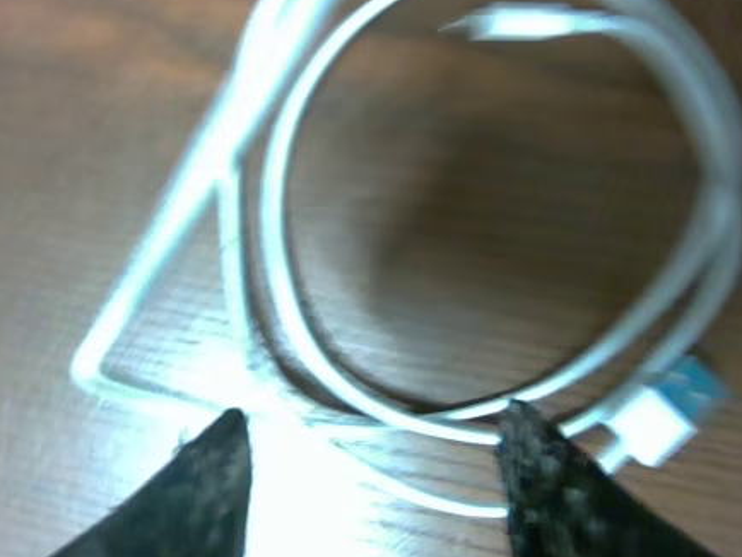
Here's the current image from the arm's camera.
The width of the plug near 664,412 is 2 centimetres.
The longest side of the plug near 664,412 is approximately 3 centimetres.
